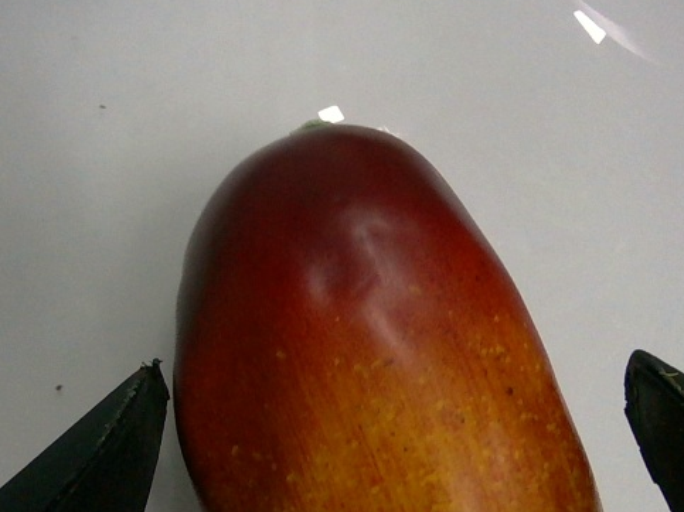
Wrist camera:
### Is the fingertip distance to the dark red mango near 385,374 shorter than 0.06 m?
Yes.

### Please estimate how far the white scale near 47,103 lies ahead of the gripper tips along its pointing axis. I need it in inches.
3.3 in.

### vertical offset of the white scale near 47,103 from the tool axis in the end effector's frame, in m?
0.024 m up.

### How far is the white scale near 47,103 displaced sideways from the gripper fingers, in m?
0.091 m left.

